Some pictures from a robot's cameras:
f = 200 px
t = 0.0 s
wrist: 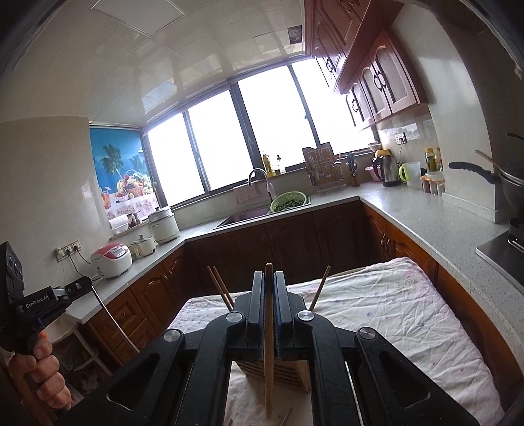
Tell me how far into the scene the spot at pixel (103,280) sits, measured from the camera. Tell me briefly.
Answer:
Approximately 3.5 ft.
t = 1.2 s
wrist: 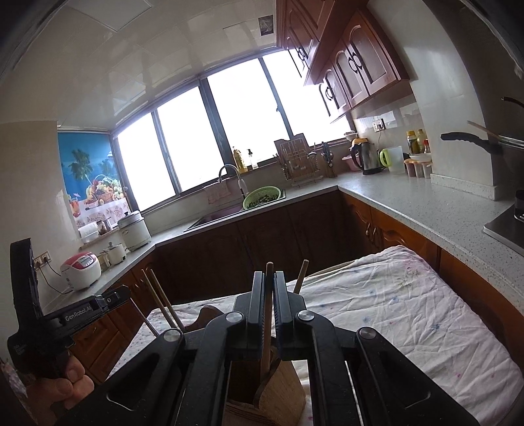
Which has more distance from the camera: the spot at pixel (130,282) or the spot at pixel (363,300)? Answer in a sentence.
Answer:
I'd go with the spot at pixel (130,282).
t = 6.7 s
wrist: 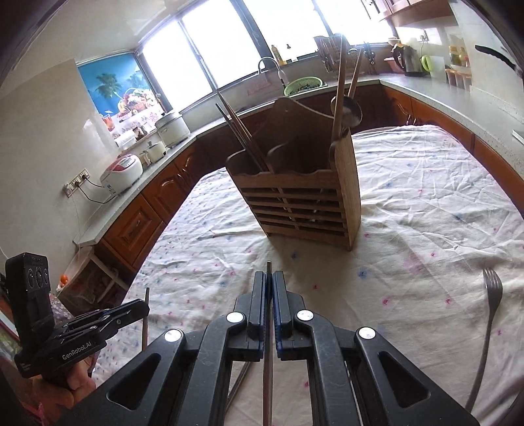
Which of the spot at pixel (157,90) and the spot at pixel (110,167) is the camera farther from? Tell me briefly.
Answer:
The spot at pixel (157,90).
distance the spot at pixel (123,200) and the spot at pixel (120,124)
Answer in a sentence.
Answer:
The distance is about 3.7 ft.
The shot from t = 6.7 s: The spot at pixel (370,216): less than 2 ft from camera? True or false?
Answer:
True
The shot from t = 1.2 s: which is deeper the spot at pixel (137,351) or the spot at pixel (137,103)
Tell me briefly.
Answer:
Farther: the spot at pixel (137,103)
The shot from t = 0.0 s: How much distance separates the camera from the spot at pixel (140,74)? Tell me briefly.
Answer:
3.5 ft or so.
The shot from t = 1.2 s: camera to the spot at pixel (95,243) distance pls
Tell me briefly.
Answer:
About 4.3 ft from the camera.
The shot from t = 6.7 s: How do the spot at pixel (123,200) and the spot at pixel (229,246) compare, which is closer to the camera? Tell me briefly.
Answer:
Looks like the spot at pixel (229,246).
